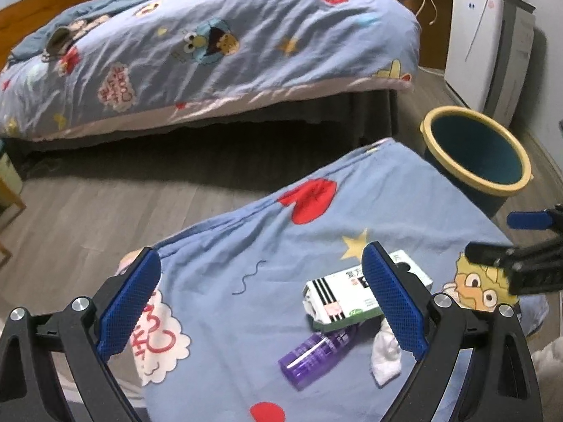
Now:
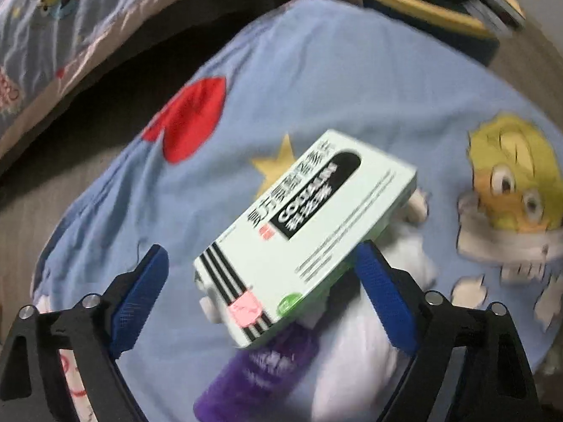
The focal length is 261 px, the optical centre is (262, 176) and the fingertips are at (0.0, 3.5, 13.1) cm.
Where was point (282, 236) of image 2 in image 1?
[362, 286]
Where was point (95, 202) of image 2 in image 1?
[231, 227]
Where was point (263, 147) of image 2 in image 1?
[351, 232]
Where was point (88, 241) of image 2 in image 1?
[219, 249]
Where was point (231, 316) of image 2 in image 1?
[324, 309]
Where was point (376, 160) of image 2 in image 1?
[406, 255]
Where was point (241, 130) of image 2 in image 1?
[340, 218]
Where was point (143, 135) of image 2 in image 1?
[278, 198]
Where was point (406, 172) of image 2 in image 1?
[420, 265]
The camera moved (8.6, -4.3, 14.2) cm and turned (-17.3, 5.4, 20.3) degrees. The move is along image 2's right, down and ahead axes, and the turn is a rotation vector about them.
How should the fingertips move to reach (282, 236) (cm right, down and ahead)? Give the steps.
Same point in image 1: (362, 286)
Lens distortion: too large to triangulate
Depth by eye ≈ 12.9 cm
Right of the camera = (x − centre x) × depth ÷ focal length = (282 − 262) × 12.9 ÷ 261 = 1.0 cm
Down from the camera = (y − centre y) × depth ÷ focal length = (236 − 176) × 12.9 ÷ 261 = 3.0 cm
Offset = (right, down, depth) − fingertips = (1.0, 3.0, 12.9) − (0.0, 3.5, 13.1) = (1.0, -0.5, -0.2) cm
Between the fingers? yes
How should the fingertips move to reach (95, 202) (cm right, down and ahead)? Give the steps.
Same point in image 1: (231, 227)
Lens distortion: too large to triangulate
Depth by eye ≈ 20.2 cm
Right of the camera ≈ -15.3 cm
Down from the camera ≈ 2.4 cm
Offset = (right, down, depth) − fingertips = (-15.3, 2.4, 20.2) − (0.0, 3.5, 13.1) = (-15.3, -1.1, 7.1) cm
Between the fingers? no
